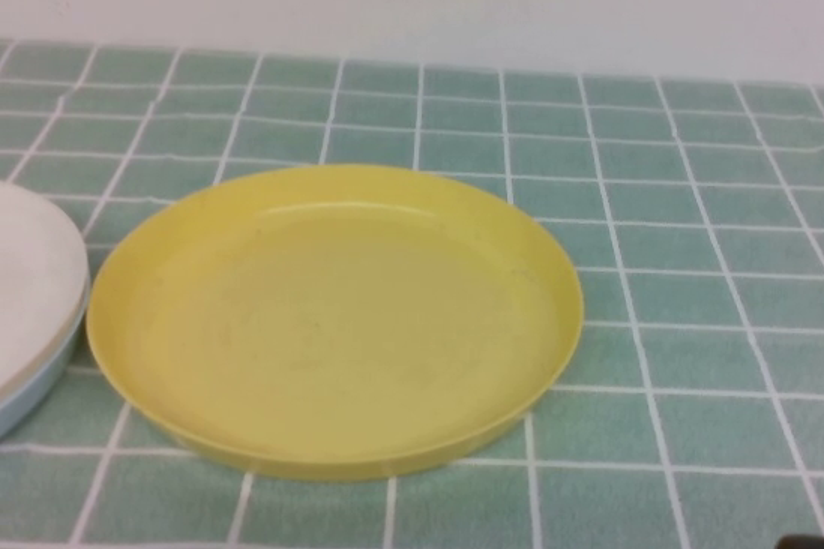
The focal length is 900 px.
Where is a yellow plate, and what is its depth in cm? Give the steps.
Location: (333, 318)
Endpoints: (87, 323), (581, 323)
Size in pixels = 581 - 87 = 494 px
Physical size ~ 19.4 cm
Distance = focal length * physical size / size in pixels = 900 * 19.4 / 494 = 35.3 cm
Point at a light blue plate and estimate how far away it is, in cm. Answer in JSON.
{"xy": [27, 401], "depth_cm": 33.2}
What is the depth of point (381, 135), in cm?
50.6
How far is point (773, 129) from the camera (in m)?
0.538
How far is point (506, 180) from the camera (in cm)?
48.0
